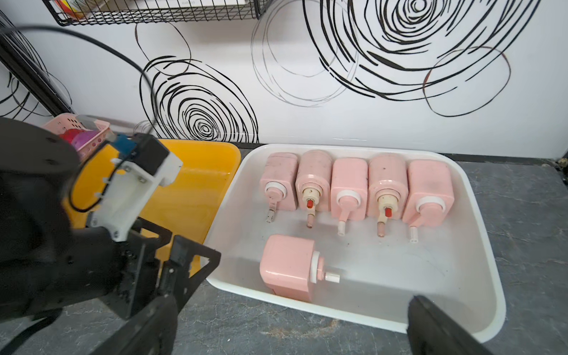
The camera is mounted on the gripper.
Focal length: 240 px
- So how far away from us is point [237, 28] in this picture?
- 44.2 cm
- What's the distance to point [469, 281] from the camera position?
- 29.2 cm
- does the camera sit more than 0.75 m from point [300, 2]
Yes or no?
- no
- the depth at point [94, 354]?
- 6.8 cm
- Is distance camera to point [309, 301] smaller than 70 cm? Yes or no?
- yes
